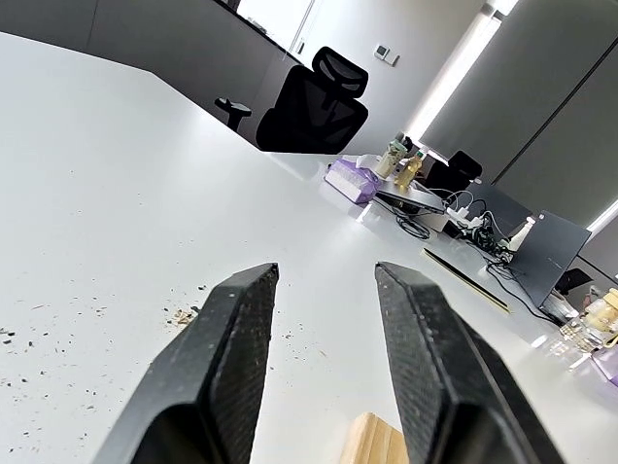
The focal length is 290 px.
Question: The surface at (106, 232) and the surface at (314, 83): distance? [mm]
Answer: 1627mm

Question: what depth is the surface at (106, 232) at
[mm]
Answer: 212mm

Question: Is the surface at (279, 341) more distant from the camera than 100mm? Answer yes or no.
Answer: Yes

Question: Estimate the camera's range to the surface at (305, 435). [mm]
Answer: 159mm

